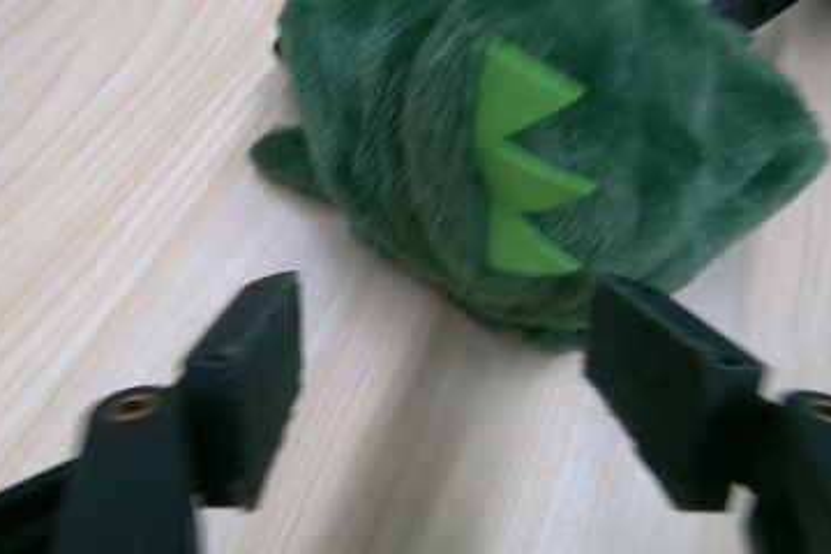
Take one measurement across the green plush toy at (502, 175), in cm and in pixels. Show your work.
Physical span ≈ 16.2 cm
Endpoints: (268, 175), (813, 175)
Apparent span = 813 − 268 = 545 px
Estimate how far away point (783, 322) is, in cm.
16.8
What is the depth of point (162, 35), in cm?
20.9
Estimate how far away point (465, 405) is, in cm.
15.1
